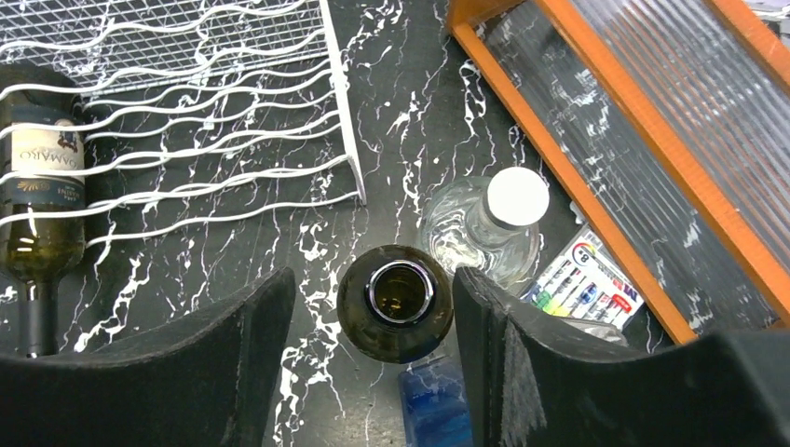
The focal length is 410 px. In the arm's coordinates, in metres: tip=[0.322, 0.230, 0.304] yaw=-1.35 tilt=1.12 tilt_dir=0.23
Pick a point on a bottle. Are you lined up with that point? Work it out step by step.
Bottle: at (393, 291)
Going straight down, the gripper lands at: (383, 293)
Offset right in the image ≈ 0.006 m
Offset up in the image ≈ 0.002 m
Image right, in the arm's axes = (cos(yaw), sin(yaw)) = (cos(-1.35), sin(-1.35)) = (0.219, -0.976)
Image up, in the arm's axes = (-sin(yaw), cos(yaw)) = (0.976, 0.219)
Move = offset right × image right + offset up × image up = 0.006 × (0.219, -0.976) + 0.002 × (0.976, 0.219) = (0.003, -0.005) m
Goal = tip + move = (0.322, 0.230) + (0.003, -0.005) = (0.325, 0.225) m
Distance to move = √(0.003² + (-0.005)²) = 0.006 m
Lined up (within 0.02 m)? 0.006 < 0.02, so yes
